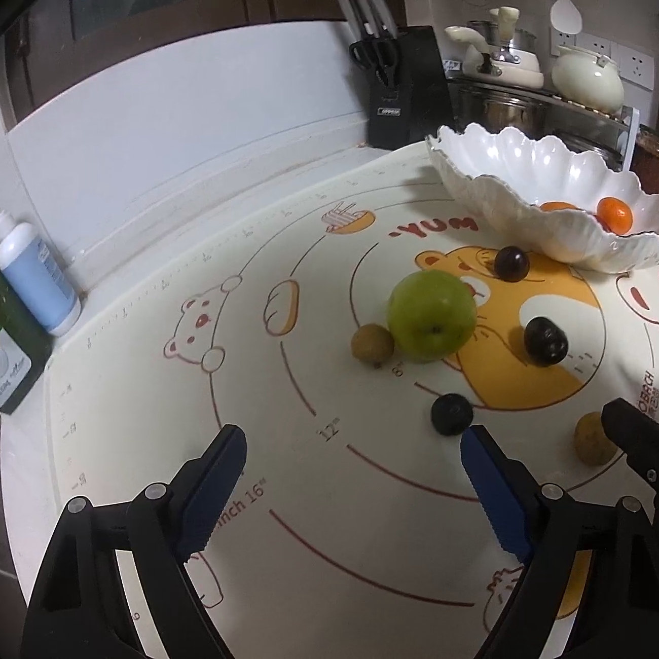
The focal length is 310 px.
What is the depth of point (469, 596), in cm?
9.4
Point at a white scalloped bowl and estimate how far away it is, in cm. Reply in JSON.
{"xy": [509, 168], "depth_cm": 31.7}
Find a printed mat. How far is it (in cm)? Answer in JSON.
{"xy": [306, 507], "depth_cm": 12.9}
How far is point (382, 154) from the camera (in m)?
0.43
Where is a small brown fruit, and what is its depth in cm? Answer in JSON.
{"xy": [372, 343], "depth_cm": 16.4}
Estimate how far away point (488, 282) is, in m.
0.21
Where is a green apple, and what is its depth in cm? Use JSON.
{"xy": [432, 316], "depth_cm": 14.7}
